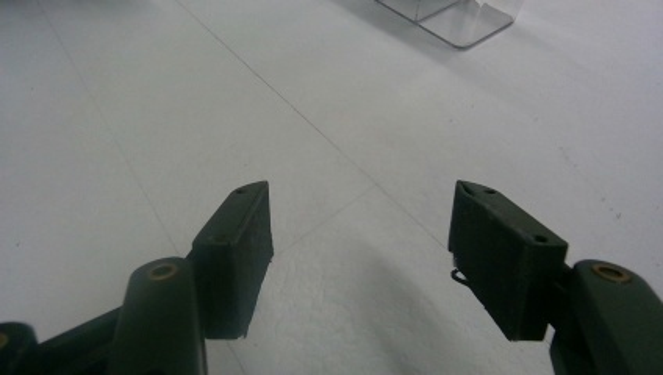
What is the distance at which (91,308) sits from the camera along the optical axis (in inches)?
5.50

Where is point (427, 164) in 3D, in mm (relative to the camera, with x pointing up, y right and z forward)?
(11, 49, 173)

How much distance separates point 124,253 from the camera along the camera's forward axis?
0.502ft

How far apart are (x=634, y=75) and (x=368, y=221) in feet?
0.62

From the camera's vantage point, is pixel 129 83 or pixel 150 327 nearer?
pixel 150 327

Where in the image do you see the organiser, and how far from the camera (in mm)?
(449, 19), 239 mm

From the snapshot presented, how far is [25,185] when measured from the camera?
0.18m

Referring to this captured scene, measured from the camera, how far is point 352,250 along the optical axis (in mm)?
148

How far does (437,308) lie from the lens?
13.3 centimetres

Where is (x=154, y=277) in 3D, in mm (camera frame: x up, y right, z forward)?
(-17, -34, 65)

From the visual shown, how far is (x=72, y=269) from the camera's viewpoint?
15.0cm

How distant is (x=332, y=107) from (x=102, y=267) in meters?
0.14

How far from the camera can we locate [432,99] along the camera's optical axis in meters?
0.20

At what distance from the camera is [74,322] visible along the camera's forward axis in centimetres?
13.7

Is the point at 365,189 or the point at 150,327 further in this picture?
the point at 365,189

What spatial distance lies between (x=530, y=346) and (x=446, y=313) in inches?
1.22

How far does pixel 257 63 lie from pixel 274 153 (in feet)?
0.27

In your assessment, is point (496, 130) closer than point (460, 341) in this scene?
No
